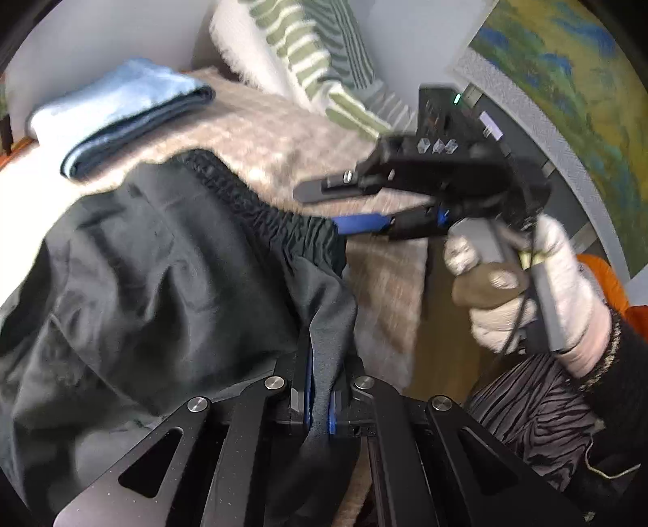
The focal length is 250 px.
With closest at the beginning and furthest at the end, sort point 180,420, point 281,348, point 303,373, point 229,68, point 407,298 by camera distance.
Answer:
point 180,420 → point 303,373 → point 281,348 → point 407,298 → point 229,68

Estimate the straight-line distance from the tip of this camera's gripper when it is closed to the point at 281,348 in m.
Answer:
0.022

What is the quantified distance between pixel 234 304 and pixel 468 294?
13.7 centimetres

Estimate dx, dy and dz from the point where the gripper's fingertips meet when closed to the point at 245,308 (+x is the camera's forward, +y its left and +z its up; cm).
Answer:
(0.0, 4.0, 1.5)

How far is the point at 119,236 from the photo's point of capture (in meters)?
0.140

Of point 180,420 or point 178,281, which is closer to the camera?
point 180,420

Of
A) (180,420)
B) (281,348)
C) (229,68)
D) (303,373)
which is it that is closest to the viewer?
(180,420)

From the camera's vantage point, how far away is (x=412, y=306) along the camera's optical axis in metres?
0.207

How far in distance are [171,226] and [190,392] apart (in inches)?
4.16

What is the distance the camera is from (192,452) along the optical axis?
0.166 feet

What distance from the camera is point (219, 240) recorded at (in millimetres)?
142

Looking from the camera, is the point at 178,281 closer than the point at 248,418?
No

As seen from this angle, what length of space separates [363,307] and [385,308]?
2.1cm

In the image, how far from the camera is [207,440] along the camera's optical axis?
0.200 ft

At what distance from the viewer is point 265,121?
28.7cm

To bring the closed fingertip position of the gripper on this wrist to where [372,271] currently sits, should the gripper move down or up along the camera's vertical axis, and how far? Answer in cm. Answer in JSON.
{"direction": "up", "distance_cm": 3.4}

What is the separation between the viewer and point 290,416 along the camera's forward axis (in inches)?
2.90

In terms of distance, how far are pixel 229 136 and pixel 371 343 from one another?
255 mm

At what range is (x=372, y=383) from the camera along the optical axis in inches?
3.44

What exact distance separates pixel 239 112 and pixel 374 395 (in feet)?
1.165

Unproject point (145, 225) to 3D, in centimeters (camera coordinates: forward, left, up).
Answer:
(14.8, 12.7, 3.3)

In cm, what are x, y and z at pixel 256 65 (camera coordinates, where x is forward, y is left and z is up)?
(34.8, 12.3, 39.5)

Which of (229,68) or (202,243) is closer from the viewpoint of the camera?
(202,243)

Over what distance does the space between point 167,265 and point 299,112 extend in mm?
336

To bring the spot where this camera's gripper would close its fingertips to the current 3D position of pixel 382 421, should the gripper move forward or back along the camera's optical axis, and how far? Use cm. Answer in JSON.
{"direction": "back", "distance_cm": 6.4}

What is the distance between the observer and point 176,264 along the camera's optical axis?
13.6cm

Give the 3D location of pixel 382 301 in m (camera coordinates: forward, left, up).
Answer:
(0.196, -0.050, -0.024)
